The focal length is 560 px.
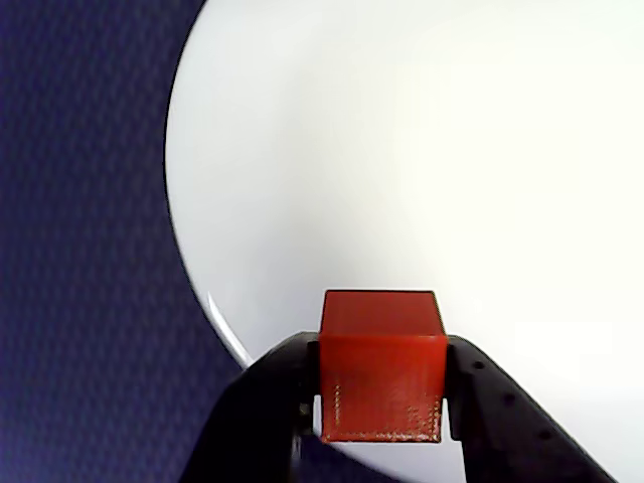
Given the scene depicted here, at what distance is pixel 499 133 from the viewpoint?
0.632 ft

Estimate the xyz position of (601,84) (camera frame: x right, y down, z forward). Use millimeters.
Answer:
(86, -56, 176)

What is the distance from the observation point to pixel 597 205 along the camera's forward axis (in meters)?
0.187

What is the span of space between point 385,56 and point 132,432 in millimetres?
190

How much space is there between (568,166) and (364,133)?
7.7cm

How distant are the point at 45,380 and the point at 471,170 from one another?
0.691 ft

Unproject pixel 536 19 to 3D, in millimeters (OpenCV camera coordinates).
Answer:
(63, -80, 177)

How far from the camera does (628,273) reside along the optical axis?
18.8 centimetres

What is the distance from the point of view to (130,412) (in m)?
0.208

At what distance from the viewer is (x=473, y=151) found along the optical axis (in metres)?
0.197

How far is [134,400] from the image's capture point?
0.681ft

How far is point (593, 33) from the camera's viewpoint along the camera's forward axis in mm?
172

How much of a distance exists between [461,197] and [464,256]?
0.074 ft

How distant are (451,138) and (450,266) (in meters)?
0.049

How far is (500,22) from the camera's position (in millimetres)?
182

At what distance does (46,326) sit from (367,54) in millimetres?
180

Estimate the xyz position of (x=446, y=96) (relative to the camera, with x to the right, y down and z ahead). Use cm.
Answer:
(3.1, -5.2, 19.5)

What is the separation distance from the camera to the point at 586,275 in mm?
195
